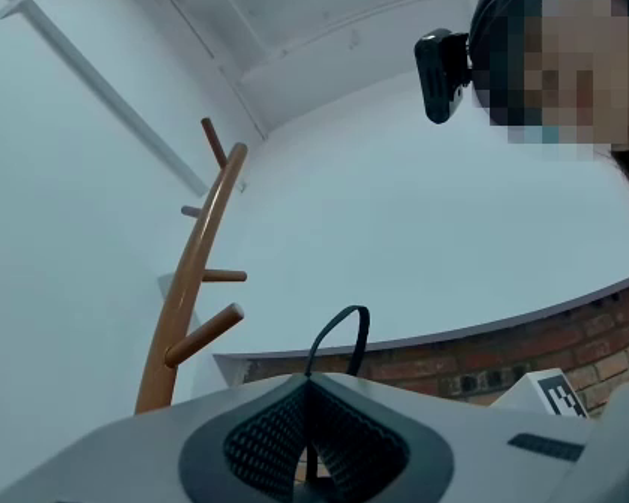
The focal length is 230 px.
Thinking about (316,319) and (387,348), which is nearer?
(387,348)

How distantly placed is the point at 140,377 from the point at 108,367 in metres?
0.108

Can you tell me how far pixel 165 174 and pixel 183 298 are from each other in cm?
89.8

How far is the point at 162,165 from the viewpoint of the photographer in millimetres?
833

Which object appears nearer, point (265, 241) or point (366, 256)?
point (366, 256)

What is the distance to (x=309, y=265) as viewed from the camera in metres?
0.703

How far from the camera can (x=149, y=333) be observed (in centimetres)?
60.7

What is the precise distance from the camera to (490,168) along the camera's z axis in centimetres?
61.7

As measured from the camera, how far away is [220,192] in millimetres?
318

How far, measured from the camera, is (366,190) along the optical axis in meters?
0.794

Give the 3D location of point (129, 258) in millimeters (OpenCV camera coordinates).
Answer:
(-616, 14, 620)

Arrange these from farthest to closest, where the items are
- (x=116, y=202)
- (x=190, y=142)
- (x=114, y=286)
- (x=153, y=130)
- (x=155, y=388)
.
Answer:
(x=190, y=142) → (x=153, y=130) → (x=116, y=202) → (x=114, y=286) → (x=155, y=388)

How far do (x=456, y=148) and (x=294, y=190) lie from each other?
2.196ft

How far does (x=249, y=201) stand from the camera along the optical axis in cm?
112.9

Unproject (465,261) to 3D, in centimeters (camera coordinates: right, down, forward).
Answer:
(36.6, 1.9, 49.8)

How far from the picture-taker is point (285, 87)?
147.7 centimetres

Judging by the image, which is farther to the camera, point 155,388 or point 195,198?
point 195,198

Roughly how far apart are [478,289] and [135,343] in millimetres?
958

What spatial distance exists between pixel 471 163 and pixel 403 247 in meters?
0.406

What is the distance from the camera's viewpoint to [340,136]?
1122 mm

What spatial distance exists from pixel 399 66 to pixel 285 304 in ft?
5.728

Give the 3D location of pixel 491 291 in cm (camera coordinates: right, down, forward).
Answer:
(39.6, 8.2, 43.1)

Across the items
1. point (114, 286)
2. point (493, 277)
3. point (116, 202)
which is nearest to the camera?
point (493, 277)
